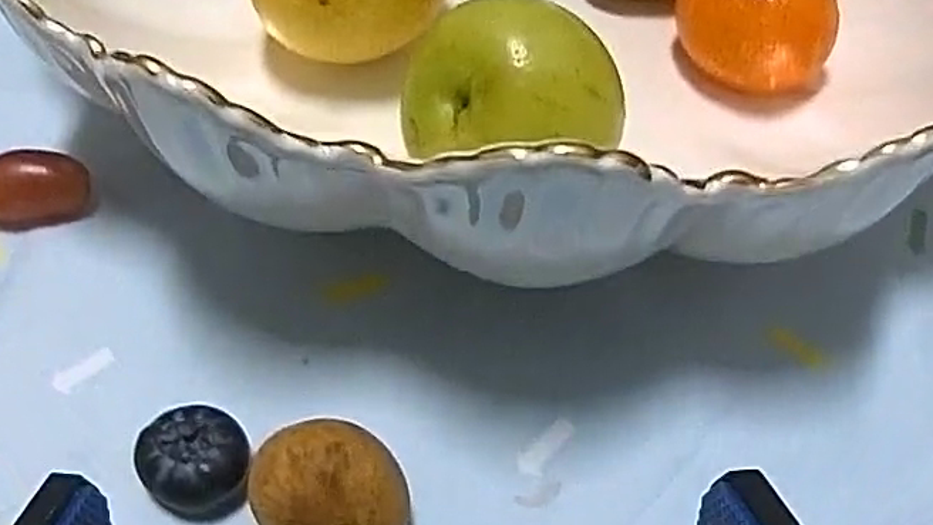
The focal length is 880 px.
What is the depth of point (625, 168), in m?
0.118
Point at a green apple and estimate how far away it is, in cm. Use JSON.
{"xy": [504, 67], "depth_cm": 17.0}
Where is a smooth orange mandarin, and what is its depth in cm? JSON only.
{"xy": [757, 16], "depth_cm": 21.1}
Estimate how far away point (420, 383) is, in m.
0.178
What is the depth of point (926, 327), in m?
0.183
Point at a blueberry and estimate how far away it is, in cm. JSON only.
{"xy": [195, 446], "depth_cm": 15.5}
